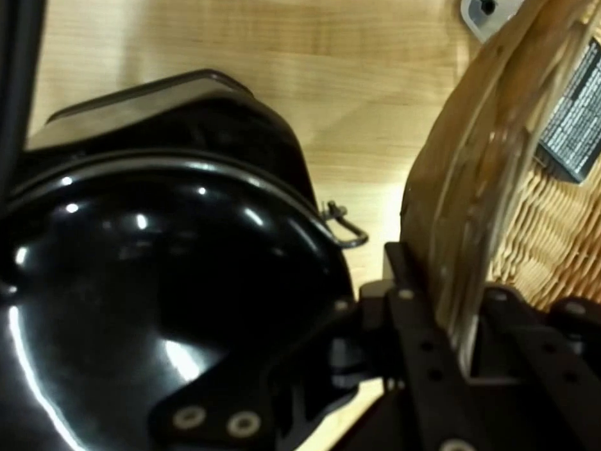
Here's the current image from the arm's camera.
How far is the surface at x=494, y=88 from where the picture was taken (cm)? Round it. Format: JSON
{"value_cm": 12}

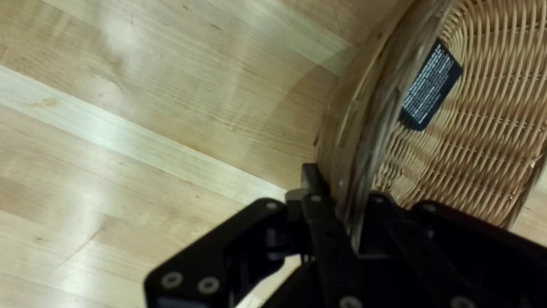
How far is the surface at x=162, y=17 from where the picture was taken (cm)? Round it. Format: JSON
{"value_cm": 23}

